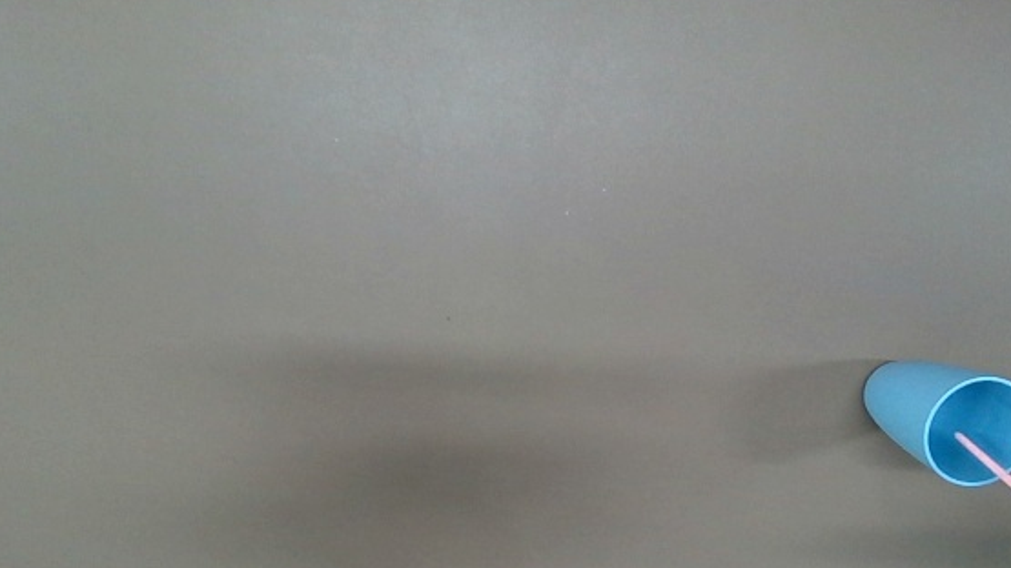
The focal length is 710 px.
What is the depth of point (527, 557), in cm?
58.7
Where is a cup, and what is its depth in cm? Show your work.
Location: (922, 403)
Edge pixels: (935, 469), (959, 368)
Span in pixels = √((959 − 935)² + (469 − 368)²) = 104 px
Physical span ≈ 7.6 cm
Distance = focal length × physical span / span in pixels = 710 × 7.6 / 104 = 51.9 cm
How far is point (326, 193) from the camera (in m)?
0.529
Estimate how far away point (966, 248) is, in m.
0.552
